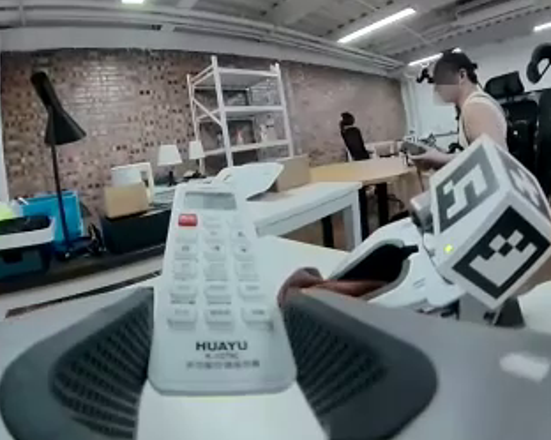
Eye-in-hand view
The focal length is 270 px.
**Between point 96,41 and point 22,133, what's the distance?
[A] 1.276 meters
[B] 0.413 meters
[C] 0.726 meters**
A

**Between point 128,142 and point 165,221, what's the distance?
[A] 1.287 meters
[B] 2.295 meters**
B

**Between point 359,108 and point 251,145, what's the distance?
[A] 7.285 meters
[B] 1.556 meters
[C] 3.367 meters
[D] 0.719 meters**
C

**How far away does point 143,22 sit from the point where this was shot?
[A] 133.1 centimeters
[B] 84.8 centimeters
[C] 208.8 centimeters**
C

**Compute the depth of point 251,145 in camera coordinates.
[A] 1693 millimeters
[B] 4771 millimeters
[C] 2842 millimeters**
C

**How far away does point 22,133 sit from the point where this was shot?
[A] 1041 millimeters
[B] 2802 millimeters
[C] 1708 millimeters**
C

